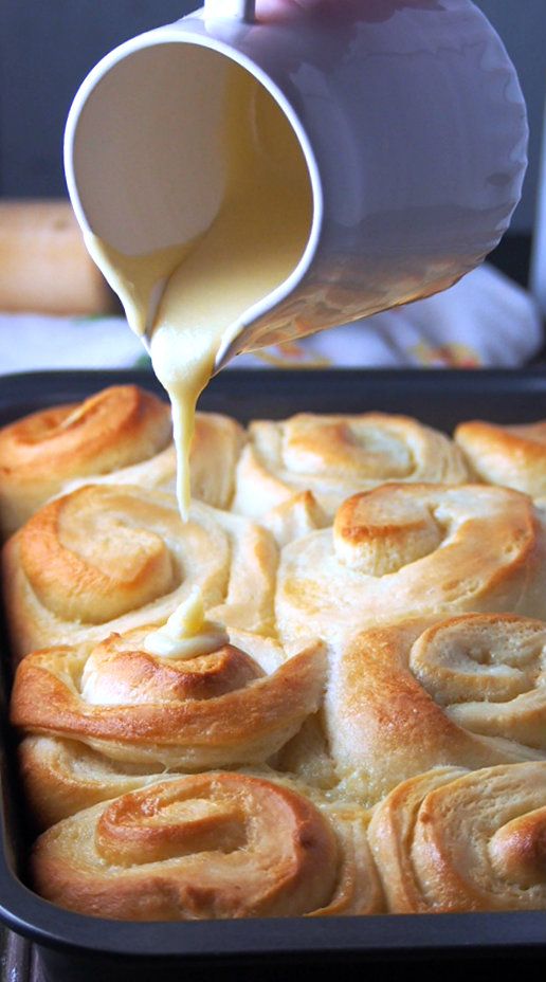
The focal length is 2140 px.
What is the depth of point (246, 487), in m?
0.786
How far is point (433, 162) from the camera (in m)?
0.554
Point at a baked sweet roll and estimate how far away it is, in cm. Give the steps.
Position in the image: (205, 855)
Opposite edges: (34, 855), (367, 855)
Apparent span = 367 - 34 = 333 px
Real span ≈ 9.0 cm
Distance = focal length · real span / apparent span = 2140 · 9.0 / 333 = 57.8 cm
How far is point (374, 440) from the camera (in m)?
0.819
